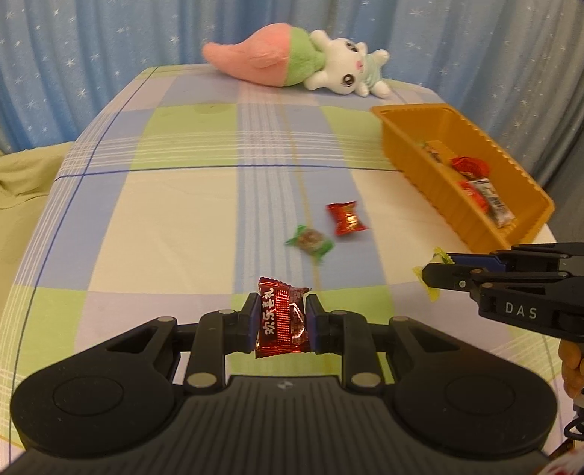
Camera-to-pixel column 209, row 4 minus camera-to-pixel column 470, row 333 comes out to 26.3 cm.
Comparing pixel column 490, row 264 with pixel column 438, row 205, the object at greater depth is pixel column 438, row 205.
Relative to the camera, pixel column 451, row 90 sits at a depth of 76.8 cm.
